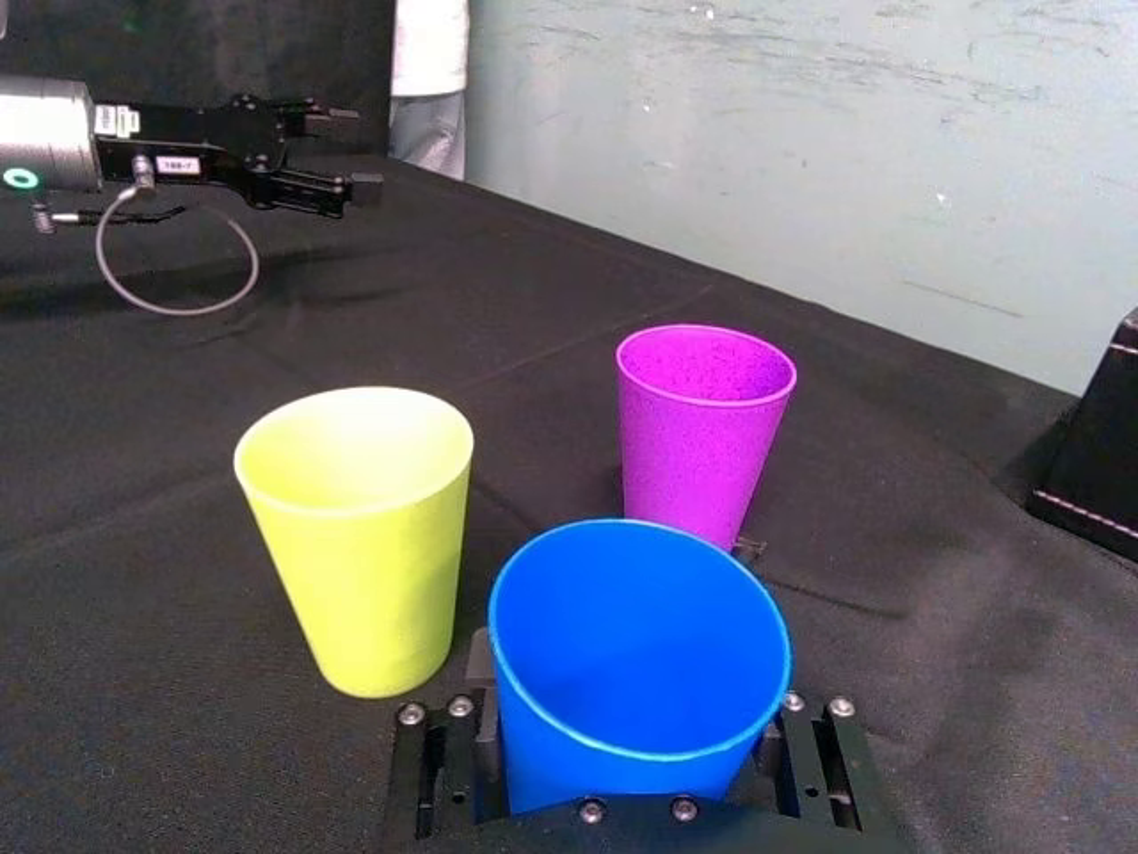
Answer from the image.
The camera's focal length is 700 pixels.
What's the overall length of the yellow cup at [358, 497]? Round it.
9 centimeters

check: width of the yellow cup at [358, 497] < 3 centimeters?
no

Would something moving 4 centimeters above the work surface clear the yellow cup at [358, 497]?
no

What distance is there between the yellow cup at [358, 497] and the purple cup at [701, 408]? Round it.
11 centimeters

